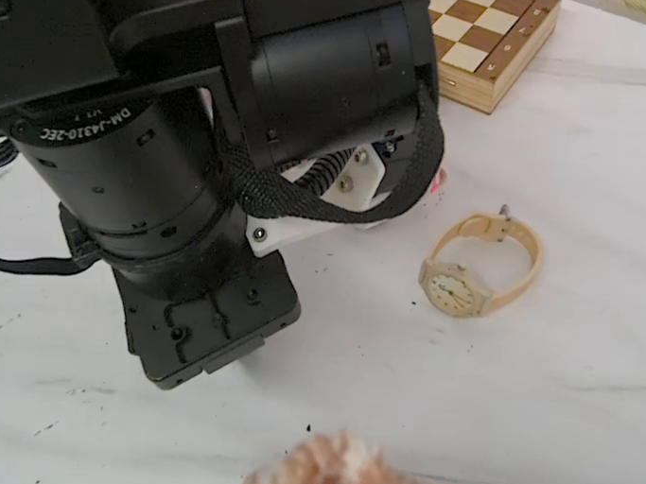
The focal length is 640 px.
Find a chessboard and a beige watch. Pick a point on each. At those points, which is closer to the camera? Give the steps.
Chessboard: pixel (492, 15), depth ≈ 49.3 cm
Beige watch: pixel (461, 295), depth ≈ 34.9 cm
Comparison: 34.9 < 49.3
Closer: beige watch
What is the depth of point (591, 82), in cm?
47.9
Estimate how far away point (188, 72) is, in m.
0.163
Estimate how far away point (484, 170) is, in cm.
42.7
